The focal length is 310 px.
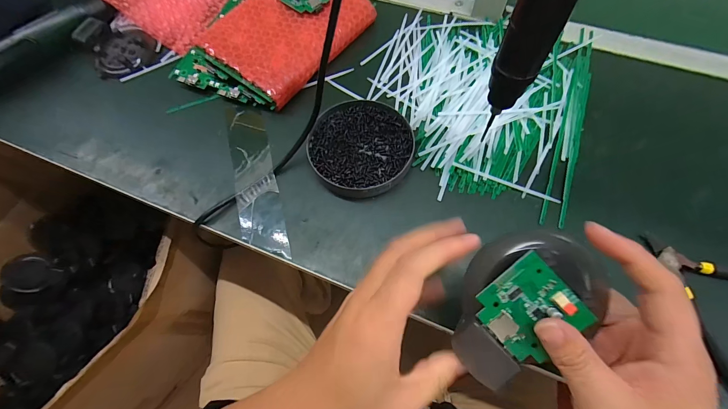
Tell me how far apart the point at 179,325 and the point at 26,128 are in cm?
32.7

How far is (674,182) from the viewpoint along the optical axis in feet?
1.049

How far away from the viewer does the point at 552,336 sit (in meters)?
0.182

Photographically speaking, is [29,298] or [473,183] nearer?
[473,183]

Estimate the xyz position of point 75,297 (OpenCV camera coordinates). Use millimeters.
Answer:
(-683, 221, 745)

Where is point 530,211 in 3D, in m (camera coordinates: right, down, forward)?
(0.168, 0.007, 0.317)

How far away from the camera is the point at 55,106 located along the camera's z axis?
40.1 cm

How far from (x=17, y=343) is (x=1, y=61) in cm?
63.4

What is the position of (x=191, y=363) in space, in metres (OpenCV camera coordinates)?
(-0.329, 0.303, 0.601)

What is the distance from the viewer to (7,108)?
0.401 meters

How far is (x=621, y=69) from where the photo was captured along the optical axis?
0.383 m

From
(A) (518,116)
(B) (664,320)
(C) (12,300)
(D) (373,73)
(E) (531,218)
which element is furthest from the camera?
(C) (12,300)

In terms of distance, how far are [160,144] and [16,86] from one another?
0.231 m

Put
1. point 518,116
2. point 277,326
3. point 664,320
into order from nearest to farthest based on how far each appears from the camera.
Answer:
point 664,320 < point 518,116 < point 277,326

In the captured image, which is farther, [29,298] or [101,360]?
[29,298]

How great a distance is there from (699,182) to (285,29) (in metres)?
0.475

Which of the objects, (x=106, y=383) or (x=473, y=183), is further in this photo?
(x=106, y=383)

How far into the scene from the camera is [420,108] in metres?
0.367

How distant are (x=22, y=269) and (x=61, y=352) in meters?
0.241

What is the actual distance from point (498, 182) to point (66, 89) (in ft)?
1.801

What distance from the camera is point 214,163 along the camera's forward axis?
358 mm

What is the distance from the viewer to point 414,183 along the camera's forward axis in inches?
13.08

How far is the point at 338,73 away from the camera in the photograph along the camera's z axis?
401 mm
